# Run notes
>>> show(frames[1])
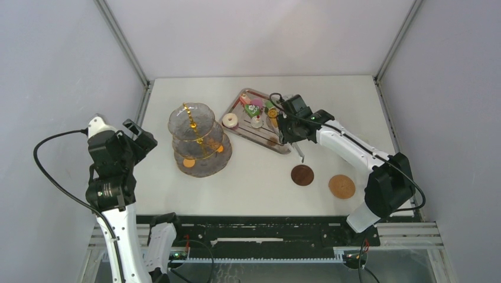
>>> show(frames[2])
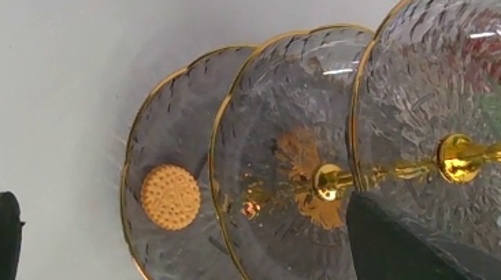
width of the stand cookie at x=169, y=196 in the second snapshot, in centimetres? about 4.6 cm
